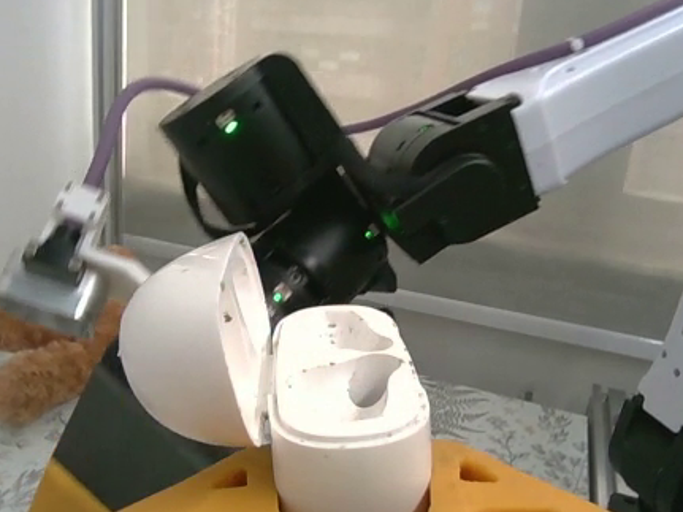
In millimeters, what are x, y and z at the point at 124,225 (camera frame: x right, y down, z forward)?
(-361, -50, 1035)

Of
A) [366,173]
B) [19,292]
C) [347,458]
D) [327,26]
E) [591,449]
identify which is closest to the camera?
[347,458]

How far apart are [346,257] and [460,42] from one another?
1.886 ft

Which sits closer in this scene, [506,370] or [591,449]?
[591,449]

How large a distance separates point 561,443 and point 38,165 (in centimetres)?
76.2

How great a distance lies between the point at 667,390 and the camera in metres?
0.426

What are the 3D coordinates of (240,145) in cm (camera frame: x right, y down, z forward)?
(-4.3, -4.8, 26.7)

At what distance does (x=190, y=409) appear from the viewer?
3.19 inches

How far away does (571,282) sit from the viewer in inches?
32.21

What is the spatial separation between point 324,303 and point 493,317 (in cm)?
60.9

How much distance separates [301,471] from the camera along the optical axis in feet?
0.236

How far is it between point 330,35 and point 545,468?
1.942ft

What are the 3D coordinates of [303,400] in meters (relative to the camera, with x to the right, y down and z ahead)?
(-0.005, 0.017, 0.076)

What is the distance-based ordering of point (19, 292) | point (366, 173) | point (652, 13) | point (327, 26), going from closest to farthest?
point (19, 292)
point (366, 173)
point (652, 13)
point (327, 26)

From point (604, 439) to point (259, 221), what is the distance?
55.7 centimetres

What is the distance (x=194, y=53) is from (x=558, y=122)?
0.719 meters

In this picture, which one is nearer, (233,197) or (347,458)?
(347,458)

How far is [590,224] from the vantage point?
79.4 centimetres

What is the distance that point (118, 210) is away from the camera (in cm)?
97.6

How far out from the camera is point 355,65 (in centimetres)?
83.5

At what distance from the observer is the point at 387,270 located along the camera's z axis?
326 millimetres

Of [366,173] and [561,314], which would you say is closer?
[366,173]

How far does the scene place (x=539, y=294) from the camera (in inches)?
32.86
